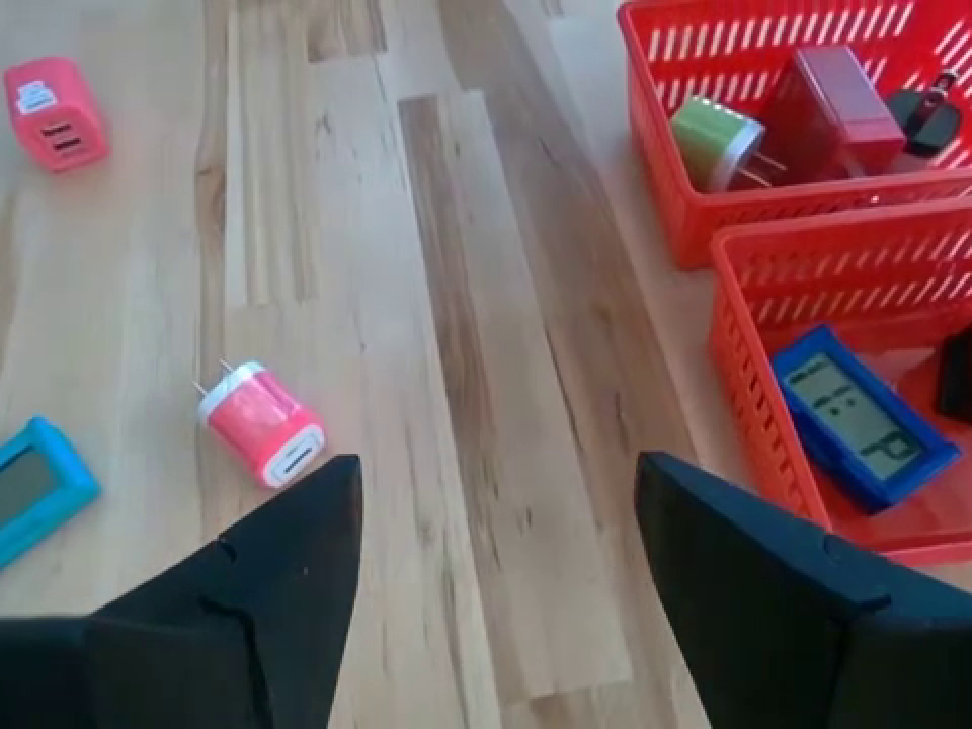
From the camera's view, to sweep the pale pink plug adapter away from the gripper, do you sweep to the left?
Yes.
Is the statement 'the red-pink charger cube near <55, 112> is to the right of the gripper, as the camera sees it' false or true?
False.
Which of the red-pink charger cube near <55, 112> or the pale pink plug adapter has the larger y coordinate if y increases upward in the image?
The red-pink charger cube.
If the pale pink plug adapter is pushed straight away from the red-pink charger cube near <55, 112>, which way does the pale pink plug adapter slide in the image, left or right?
Right.
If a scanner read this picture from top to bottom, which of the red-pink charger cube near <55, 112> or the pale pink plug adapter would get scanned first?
The red-pink charger cube.
